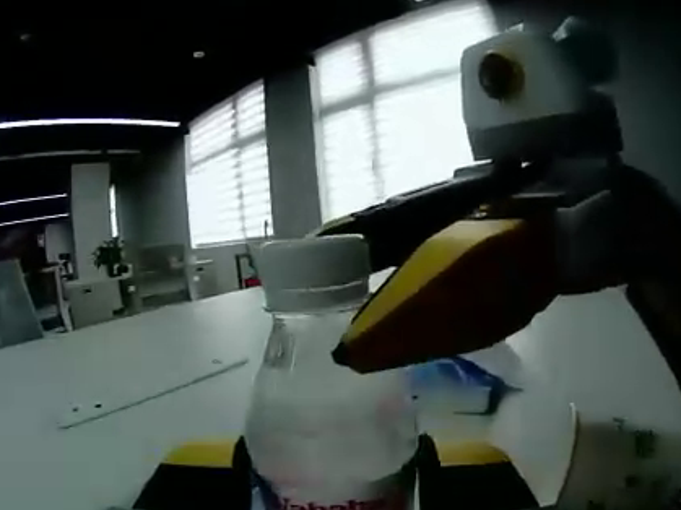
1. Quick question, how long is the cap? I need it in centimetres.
3 cm.
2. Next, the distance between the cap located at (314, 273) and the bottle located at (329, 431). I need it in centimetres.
4 cm.
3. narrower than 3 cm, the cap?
Yes.
